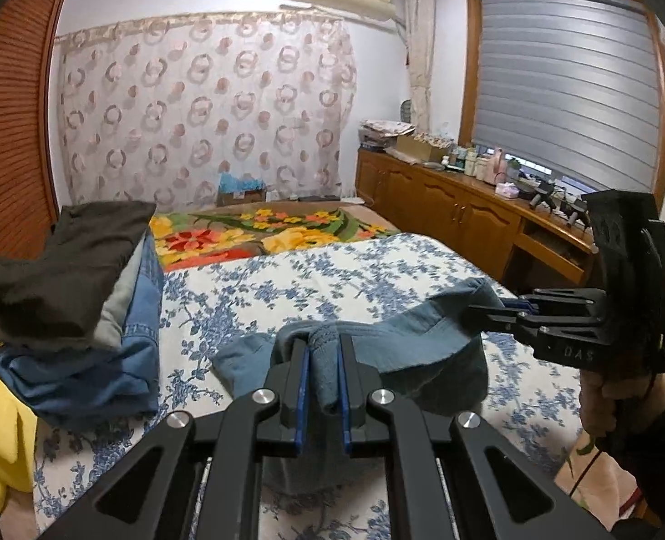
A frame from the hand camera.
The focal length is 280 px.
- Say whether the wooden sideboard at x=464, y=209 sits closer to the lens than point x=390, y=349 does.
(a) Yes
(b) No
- b
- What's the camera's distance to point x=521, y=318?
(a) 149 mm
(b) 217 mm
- a
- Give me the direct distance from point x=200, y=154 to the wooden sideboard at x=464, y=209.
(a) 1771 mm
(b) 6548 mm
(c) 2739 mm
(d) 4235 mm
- a
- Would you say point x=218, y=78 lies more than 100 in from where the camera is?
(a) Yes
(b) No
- b
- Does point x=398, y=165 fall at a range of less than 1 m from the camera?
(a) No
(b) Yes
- a
